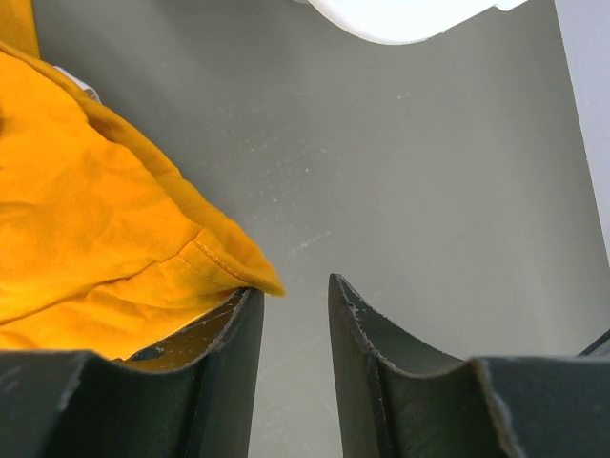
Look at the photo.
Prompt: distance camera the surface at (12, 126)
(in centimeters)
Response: It's about 13.8 centimeters away.

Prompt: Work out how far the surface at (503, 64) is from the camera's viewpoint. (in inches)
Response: Maybe 9.8 inches.

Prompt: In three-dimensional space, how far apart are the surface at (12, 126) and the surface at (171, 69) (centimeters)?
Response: Close to 7.4 centimeters.

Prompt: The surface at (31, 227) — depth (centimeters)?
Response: Around 14.5 centimeters.

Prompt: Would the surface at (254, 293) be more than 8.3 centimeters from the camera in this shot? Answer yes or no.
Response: yes

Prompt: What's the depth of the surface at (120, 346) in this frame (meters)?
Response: Roughly 0.155 meters from the viewpoint.

